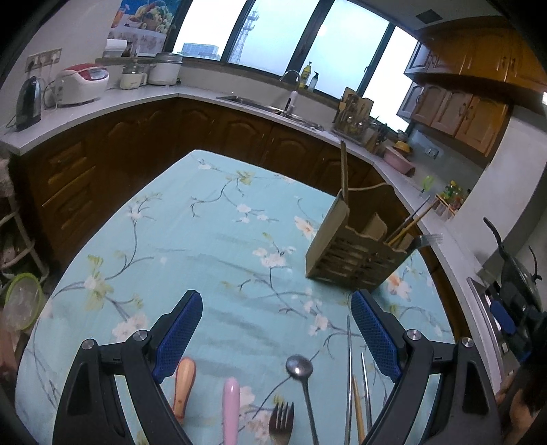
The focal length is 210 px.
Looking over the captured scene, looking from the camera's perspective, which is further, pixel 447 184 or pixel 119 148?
pixel 447 184

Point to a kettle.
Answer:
(29, 102)

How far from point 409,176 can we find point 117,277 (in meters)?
1.992

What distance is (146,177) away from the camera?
1205 millimetres

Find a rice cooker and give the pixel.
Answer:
(82, 82)

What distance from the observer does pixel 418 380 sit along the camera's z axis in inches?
1.74

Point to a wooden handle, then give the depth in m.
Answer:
[183,386], 0.161 m

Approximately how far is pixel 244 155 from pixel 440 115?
4.598ft

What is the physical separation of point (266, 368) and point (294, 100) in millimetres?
1714

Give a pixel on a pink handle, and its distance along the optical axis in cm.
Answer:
(230, 407), 16.5 cm

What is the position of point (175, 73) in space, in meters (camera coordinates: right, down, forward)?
(-0.822, -1.310, 1.202)

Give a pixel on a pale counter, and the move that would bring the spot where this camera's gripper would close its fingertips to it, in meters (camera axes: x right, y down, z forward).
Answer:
(136, 99), offset (-0.722, -0.736, 0.618)

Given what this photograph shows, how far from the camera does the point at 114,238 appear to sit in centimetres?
26.1

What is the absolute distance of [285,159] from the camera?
133.8 cm

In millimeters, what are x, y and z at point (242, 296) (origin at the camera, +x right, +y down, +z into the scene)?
(-46, 84, 281)

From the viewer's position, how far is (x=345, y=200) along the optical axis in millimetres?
301

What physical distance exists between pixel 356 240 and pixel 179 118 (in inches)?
56.02

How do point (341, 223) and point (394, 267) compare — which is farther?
point (394, 267)

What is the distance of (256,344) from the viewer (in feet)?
0.775

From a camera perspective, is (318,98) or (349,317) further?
(318,98)

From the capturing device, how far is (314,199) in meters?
0.566

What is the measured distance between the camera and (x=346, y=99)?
4.371 ft

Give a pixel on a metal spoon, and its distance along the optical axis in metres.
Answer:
(299, 366), 0.228 metres
